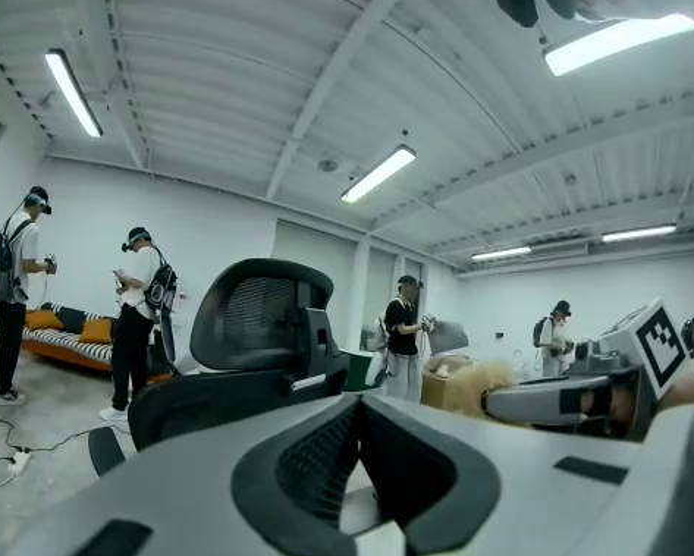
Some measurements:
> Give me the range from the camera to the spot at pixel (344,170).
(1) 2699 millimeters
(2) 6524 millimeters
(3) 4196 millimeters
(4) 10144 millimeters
1
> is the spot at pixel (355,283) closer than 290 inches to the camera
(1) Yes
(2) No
1
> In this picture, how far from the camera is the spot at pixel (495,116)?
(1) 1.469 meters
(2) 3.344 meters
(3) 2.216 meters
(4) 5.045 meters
1
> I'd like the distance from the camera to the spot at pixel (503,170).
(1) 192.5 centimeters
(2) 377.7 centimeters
1
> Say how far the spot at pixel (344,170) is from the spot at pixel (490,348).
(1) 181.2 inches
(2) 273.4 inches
1
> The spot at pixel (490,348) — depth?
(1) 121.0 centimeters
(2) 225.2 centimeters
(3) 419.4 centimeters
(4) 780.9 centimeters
3
